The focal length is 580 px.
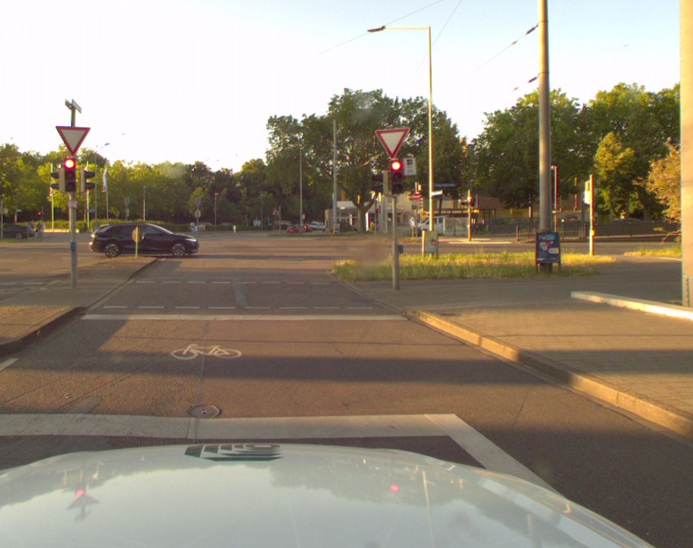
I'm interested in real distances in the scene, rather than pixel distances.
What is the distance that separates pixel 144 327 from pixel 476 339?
4752 millimetres

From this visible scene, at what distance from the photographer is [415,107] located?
69124 millimetres

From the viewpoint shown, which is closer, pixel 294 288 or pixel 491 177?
pixel 294 288

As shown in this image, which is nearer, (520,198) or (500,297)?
(500,297)

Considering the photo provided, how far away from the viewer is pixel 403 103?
71176 millimetres

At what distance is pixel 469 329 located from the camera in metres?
8.79

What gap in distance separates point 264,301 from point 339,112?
5410 cm

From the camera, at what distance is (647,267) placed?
66.4ft

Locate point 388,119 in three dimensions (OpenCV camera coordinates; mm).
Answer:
(4264, -17611, 68183)

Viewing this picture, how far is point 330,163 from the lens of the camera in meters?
71.8

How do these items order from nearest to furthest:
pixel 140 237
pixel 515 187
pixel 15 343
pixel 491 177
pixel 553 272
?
pixel 15 343, pixel 553 272, pixel 140 237, pixel 515 187, pixel 491 177

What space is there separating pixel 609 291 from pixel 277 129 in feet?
198

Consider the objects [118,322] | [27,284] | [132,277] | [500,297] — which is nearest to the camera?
[118,322]

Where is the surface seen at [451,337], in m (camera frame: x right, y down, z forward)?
(1.36, 0.84, 8.75)

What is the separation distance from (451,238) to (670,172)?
29.9 metres

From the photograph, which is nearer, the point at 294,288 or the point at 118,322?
the point at 118,322

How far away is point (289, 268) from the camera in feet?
67.2

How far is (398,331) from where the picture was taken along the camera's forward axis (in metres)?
9.07

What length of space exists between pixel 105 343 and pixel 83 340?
0.50 metres

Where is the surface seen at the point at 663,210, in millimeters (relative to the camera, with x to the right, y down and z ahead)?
(5479, -1180, 11829)

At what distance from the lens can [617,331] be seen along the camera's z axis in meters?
8.54

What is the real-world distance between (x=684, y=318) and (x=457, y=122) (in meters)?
54.6

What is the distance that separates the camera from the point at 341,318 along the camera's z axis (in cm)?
1007
